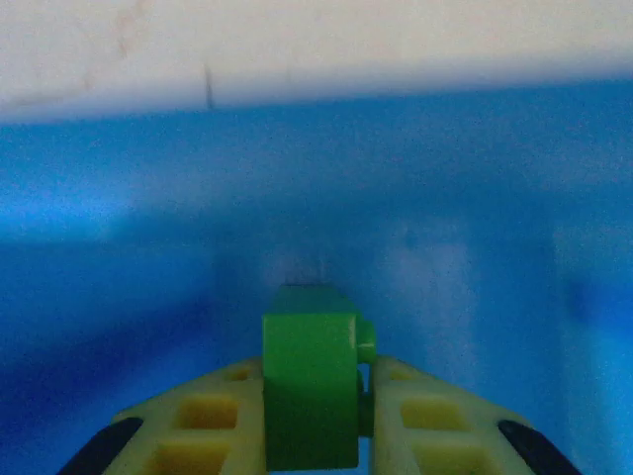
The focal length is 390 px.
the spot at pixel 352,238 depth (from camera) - 13.7cm
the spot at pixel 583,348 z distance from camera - 12.4cm
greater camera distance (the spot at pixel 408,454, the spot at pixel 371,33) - the spot at pixel 371,33
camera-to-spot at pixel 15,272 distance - 14.6cm
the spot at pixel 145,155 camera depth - 14.4cm
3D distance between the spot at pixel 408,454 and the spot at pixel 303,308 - 3.7cm
